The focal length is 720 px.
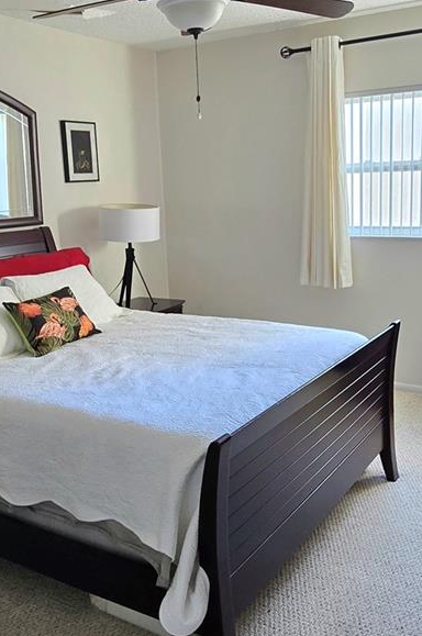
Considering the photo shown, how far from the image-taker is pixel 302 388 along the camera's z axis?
99.5 inches

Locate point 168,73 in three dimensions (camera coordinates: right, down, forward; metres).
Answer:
(-0.31, -1.78, 5.68)

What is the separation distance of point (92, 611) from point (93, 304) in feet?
6.27

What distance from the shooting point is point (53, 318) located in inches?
137

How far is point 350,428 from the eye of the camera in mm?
3072

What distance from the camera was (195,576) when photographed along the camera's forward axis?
1.98 m

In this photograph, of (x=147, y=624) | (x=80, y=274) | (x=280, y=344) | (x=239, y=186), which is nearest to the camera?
(x=147, y=624)

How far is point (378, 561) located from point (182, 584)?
1119mm

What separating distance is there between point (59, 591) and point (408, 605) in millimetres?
1305

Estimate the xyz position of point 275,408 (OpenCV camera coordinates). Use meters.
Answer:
(0.21, 0.30, 2.33)

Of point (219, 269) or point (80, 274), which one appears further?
point (219, 269)

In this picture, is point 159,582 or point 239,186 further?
point 239,186

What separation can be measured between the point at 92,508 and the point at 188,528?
40cm

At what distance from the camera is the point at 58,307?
3.59 meters

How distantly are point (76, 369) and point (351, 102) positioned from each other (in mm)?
2957

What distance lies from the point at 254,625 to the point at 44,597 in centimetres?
81

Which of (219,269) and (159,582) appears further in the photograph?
(219,269)

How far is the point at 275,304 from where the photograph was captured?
5.38 m

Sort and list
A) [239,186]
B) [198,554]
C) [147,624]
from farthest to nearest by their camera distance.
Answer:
[239,186] → [147,624] → [198,554]

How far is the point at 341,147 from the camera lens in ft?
15.9

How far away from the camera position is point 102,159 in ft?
17.3

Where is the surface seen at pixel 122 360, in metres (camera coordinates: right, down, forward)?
(-0.38, 0.19, 3.10)

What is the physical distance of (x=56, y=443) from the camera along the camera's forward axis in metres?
2.38
